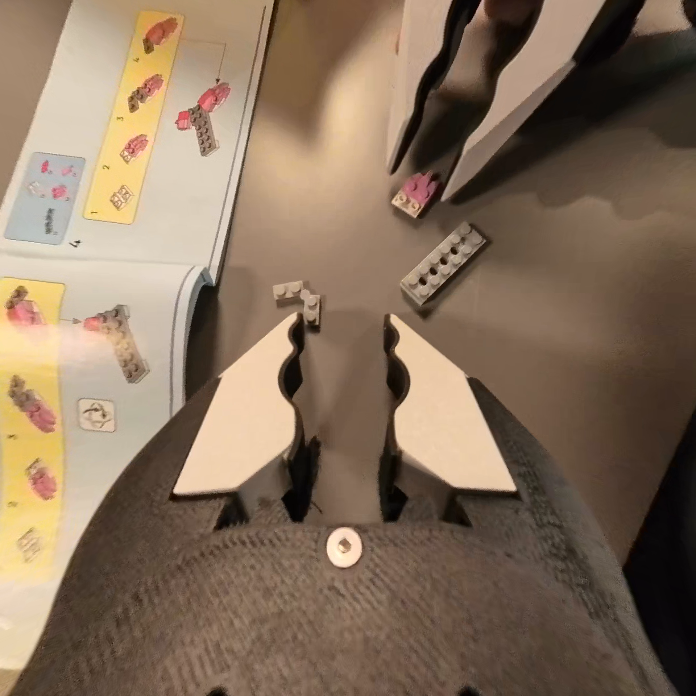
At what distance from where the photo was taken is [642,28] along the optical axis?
0.180 metres

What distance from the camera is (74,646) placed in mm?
43

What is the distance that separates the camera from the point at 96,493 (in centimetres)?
14.0

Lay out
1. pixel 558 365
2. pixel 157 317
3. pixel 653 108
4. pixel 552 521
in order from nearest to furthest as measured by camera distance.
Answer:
pixel 552 521
pixel 157 317
pixel 558 365
pixel 653 108

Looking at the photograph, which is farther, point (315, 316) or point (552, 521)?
point (315, 316)

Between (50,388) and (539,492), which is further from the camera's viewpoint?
(50,388)

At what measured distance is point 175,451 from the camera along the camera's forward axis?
0.231 ft

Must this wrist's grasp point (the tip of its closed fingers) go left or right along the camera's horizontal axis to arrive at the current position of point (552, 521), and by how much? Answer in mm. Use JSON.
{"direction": "right", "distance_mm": 40}

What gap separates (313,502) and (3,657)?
15.3 centimetres

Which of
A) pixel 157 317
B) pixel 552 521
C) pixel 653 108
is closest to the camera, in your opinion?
pixel 552 521

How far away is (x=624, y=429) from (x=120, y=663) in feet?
0.661

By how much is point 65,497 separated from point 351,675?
0.173 m

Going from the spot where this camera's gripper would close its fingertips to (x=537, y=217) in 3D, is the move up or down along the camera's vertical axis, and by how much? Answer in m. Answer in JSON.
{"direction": "up", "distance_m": 0.058}

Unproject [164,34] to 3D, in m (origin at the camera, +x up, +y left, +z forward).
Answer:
(0.194, 0.113, 0.181)

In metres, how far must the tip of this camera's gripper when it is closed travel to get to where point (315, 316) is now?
0.017

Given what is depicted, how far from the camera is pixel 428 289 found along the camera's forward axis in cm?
14.9

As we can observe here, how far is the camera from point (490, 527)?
57mm

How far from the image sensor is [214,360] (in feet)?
0.501

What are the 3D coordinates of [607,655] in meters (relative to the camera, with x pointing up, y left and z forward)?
(-0.042, -0.035, 0.040)

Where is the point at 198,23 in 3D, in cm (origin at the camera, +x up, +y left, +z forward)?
(20.2, 9.3, 18.2)

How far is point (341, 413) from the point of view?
14.9 cm

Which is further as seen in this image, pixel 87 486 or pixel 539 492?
pixel 87 486

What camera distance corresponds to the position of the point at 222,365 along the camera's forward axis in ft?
0.499

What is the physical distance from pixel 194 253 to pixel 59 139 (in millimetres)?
110

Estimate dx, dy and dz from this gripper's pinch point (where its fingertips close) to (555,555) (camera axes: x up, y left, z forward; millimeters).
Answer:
(-53, -37, -100)

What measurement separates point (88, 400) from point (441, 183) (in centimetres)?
21.1

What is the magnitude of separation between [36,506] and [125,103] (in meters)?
0.225
